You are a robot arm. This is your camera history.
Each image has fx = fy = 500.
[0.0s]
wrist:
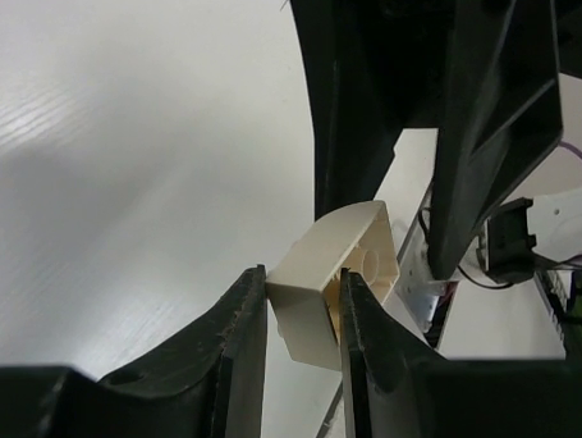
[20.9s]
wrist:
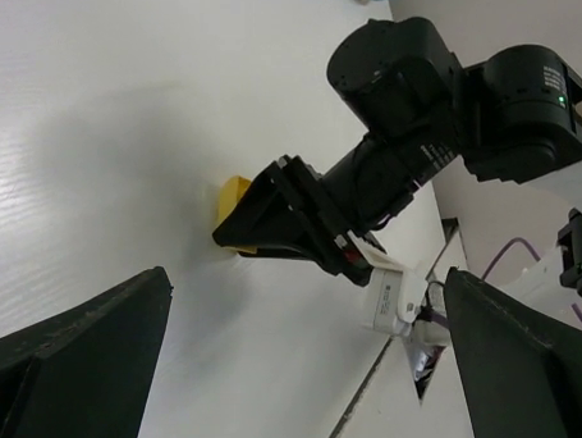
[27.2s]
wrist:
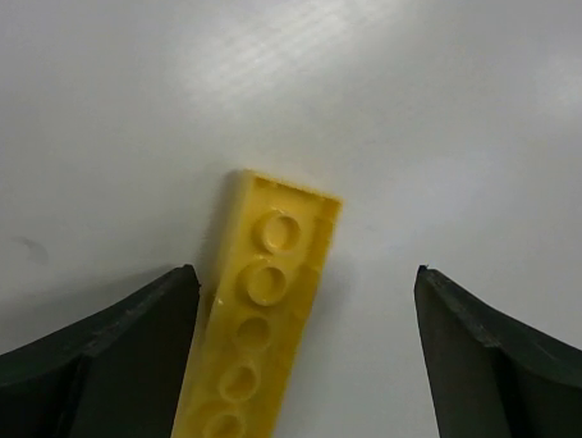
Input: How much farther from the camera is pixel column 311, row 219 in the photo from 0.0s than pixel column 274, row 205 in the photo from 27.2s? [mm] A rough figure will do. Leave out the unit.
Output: 348
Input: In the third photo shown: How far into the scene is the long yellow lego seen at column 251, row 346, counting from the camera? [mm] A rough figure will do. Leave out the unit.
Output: 152
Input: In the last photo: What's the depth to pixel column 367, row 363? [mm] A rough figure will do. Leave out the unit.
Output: 185
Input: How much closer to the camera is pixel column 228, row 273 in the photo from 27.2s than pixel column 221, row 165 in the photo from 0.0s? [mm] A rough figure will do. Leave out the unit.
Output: 277
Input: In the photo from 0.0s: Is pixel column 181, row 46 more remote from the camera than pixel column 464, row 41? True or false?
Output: True.
